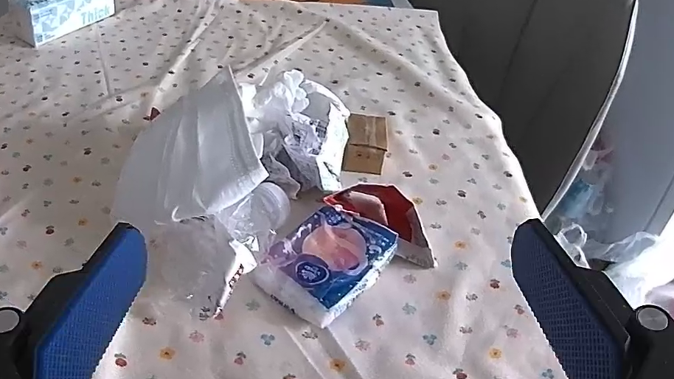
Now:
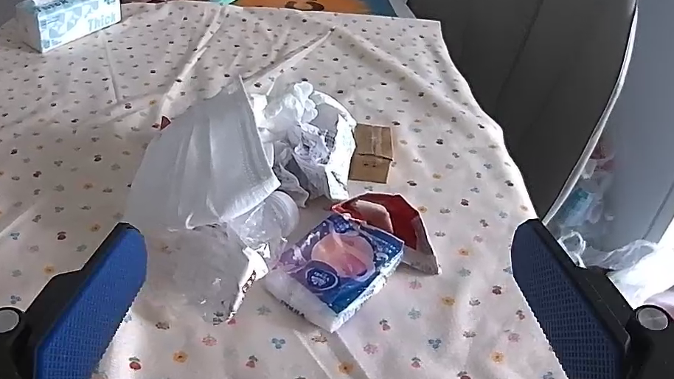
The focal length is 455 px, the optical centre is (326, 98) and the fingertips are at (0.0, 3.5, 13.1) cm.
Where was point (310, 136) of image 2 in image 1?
[301, 125]
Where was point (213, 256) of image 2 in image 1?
[200, 249]
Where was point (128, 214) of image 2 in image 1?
[117, 208]
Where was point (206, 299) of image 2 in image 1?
[192, 294]
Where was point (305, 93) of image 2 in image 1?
[296, 81]
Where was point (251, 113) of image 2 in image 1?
[239, 103]
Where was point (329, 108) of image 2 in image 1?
[321, 96]
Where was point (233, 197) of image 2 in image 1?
[220, 188]
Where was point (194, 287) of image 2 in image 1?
[180, 282]
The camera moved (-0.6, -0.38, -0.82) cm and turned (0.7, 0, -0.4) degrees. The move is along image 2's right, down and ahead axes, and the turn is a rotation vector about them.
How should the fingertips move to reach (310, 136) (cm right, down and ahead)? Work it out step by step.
In image 1: (301, 125)
Lens distortion: small
Corrected for the turn = (301, 125) rotated by (-0.7, 0, 0.4) degrees = (301, 130)
Shift in x = 301 - 310 = -9 px, too small to triangulate
Depth by eye: about 29.9 cm
Right of the camera = (x - centre x) * depth / focal length = (310 - 326) * 29.9 / 455 = -1.1 cm
Down from the camera = (y - centre y) * depth / focal length = (136 - 98) * 29.9 / 455 = 2.5 cm
Offset = (right, down, depth) - fingertips = (-1.1, 2.5, 29.9) - (0.0, 3.5, 13.1) = (-1.1, -1.0, 16.8) cm
Between the fingers? no
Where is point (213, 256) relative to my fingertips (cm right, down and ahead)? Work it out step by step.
In image 1: (200, 249)
Lens distortion: too large to triangulate
Depth by eye: about 23.3 cm
Right of the camera: about -6.2 cm
Down from the camera: about 8.6 cm
Offset = (right, down, depth) - fingertips = (-6.2, 8.6, 23.3) - (0.0, 3.5, 13.1) = (-6.2, 5.1, 10.2) cm
Between the fingers? no
